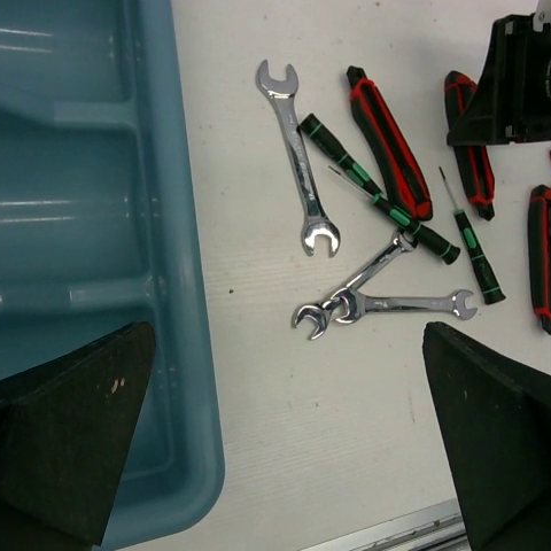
To guide a person at the camera from the screwdriver at x=489, y=286 to the silver wrench at x=280, y=92, do I say go left or right?
Answer:
left
On the horizontal interval spanning the centers of the silver wrench at x=280, y=92 and the screwdriver at x=489, y=286, which end, left or right, is the silver wrench at x=280, y=92 at?
Answer:
left
Sorting the silver wrench at x=280, y=92 and the screwdriver at x=489, y=286 by pixel row counted from the top, smallest first, which ends up first in the list: the screwdriver at x=489, y=286 or the silver wrench at x=280, y=92?
Answer:
the silver wrench
